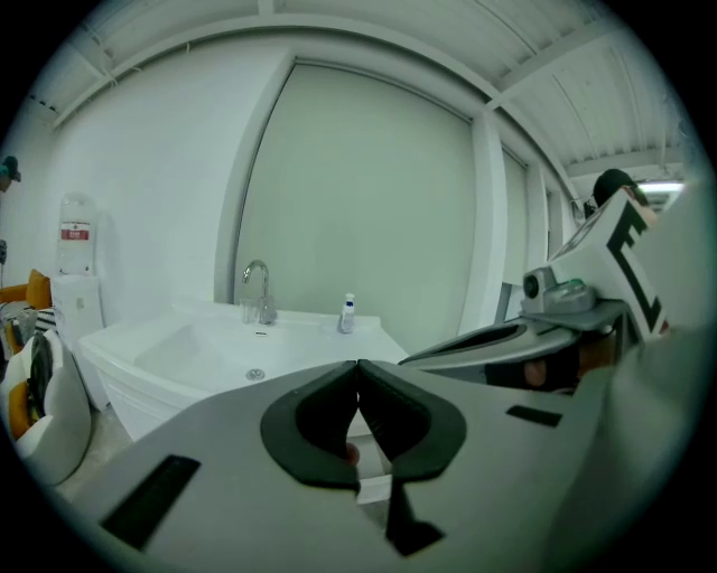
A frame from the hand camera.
Which object lies further away from the lens, point (254, 143) or point (419, 319)? Reply in plain English.
From the camera's viewpoint, the farther of point (254, 143) and point (419, 319) is point (419, 319).
does the camera sit more than 210 mm from point (254, 355)
yes
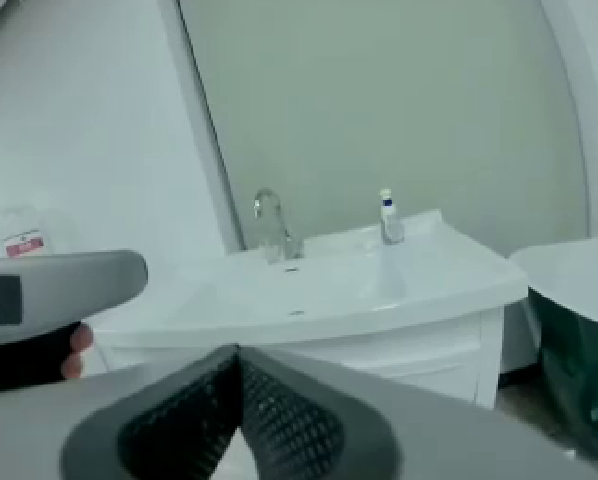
does the camera sit more than 380 mm from point (21, 63)
yes
